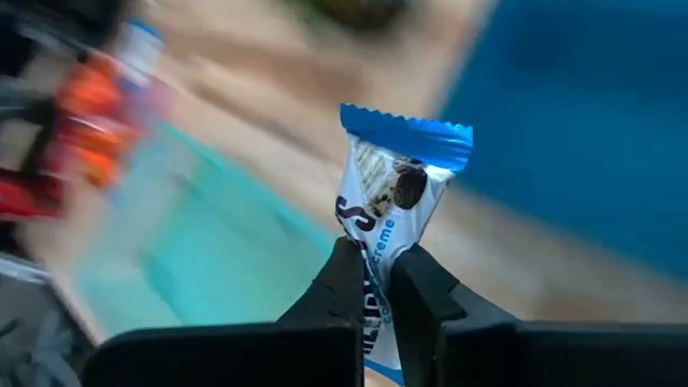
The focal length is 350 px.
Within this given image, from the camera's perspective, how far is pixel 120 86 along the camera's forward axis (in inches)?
19.74

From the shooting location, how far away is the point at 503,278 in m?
0.244

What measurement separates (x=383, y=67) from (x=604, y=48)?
169 millimetres

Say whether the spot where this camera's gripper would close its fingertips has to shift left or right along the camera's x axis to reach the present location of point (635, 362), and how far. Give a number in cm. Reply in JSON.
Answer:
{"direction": "right", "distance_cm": 1.8}

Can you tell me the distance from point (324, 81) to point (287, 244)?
0.542 feet

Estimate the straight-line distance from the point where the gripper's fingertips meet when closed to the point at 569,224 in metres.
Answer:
0.184

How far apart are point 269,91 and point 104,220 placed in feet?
0.958

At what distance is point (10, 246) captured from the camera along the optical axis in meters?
0.528

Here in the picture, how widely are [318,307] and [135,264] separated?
429 millimetres

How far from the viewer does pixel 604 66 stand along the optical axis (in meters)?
0.243

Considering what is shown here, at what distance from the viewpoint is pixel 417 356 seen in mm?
71

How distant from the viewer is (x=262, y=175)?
1.177ft

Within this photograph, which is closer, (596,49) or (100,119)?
(596,49)

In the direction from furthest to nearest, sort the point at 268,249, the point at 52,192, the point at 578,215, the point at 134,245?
the point at 52,192
the point at 134,245
the point at 268,249
the point at 578,215

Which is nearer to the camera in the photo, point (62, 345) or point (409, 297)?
point (409, 297)

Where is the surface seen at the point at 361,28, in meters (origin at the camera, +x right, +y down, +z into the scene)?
(0.011, -0.162, 0.342)

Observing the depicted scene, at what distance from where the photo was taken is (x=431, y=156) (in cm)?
9.3

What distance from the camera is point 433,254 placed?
269mm

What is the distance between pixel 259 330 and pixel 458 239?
24.6cm

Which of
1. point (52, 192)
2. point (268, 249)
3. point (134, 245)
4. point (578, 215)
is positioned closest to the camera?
point (578, 215)

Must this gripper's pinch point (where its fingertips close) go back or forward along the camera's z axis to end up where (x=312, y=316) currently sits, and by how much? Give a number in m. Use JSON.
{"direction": "back", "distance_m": 0.049}

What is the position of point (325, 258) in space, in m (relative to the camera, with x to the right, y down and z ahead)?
(-0.023, 0.057, 0.308)

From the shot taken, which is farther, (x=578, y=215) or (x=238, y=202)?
(x=238, y=202)

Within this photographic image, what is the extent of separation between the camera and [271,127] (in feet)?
1.205

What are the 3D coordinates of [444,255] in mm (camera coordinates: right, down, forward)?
(71, 47, 265)

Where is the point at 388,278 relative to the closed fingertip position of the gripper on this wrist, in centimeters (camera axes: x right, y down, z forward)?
(-0.1, 0.4, -1.8)

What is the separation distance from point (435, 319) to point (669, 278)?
229mm
